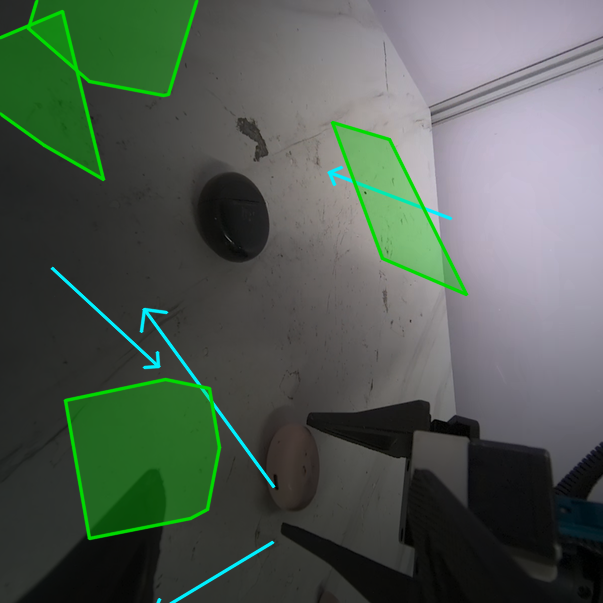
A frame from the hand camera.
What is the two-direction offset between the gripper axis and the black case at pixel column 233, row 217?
0.033 metres to the left and 0.040 metres up should do it.
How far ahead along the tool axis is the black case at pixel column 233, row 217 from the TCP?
Still 0.126 metres.
